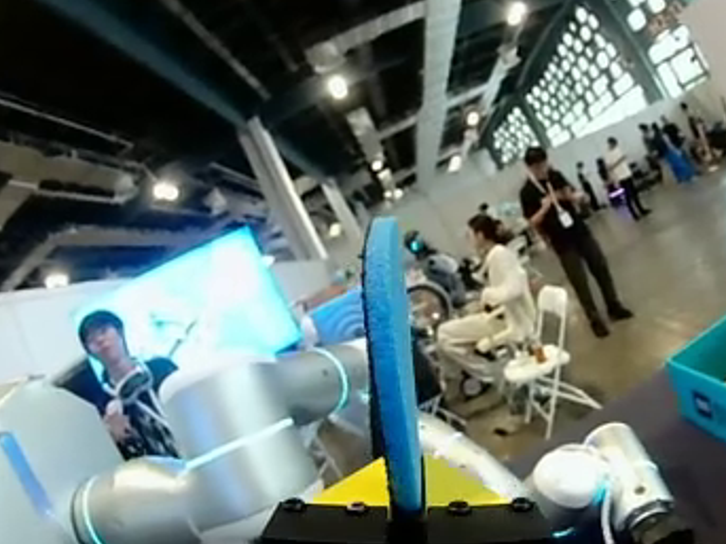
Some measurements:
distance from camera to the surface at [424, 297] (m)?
3.560 m

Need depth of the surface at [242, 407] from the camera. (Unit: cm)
40.0 cm

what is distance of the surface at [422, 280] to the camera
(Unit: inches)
141.4 in

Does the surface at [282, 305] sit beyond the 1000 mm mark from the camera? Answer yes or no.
yes

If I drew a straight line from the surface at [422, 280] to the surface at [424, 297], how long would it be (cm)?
14.0 cm

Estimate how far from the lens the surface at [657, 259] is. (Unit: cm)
407.9 cm

